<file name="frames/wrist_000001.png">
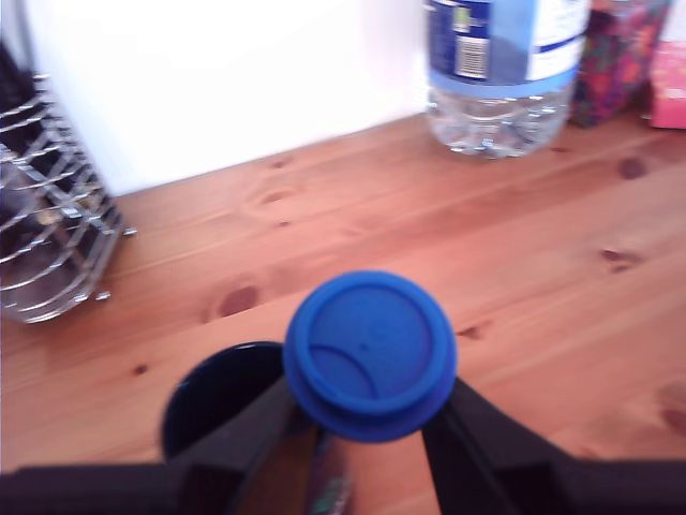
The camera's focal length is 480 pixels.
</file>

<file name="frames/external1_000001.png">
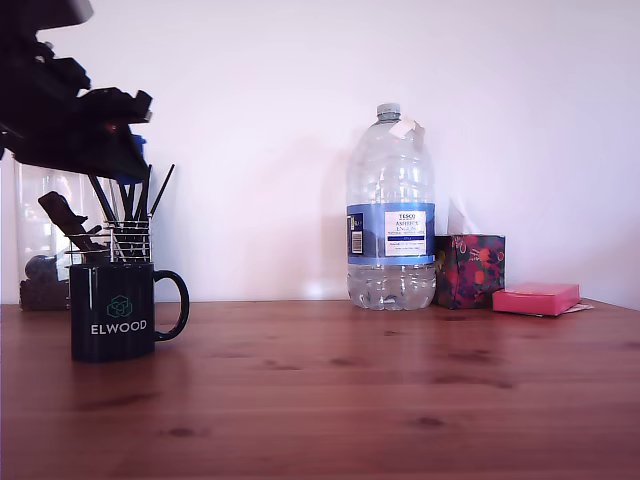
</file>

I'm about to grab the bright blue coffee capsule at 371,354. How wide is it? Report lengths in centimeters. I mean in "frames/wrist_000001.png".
Approx. 3.5 cm.
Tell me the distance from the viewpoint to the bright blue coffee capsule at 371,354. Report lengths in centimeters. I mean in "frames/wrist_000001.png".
Approx. 9.6 cm.
